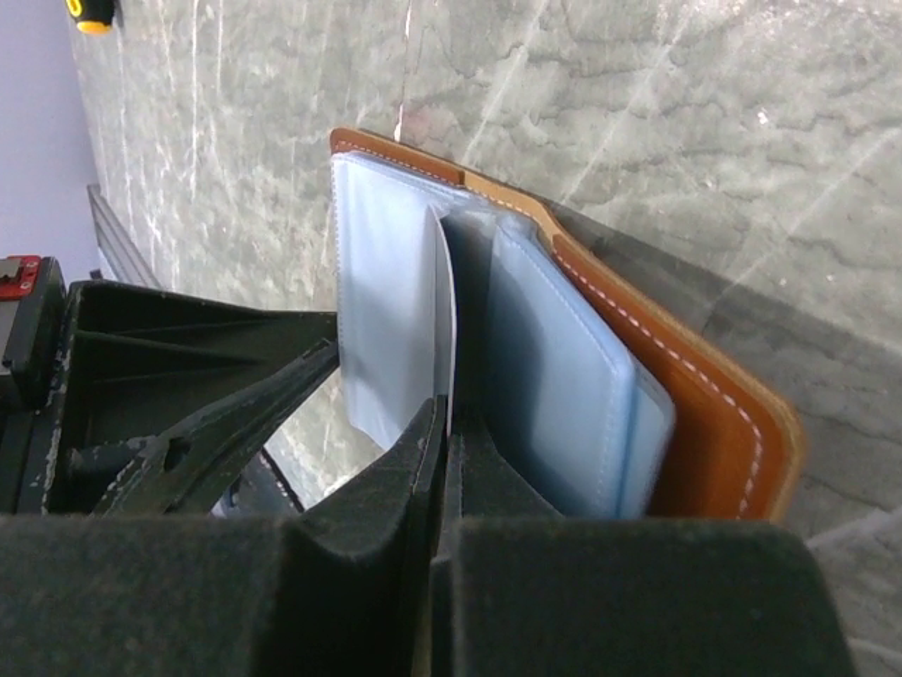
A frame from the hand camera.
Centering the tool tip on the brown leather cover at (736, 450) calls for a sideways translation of 4cm right.
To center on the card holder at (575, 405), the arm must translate right.
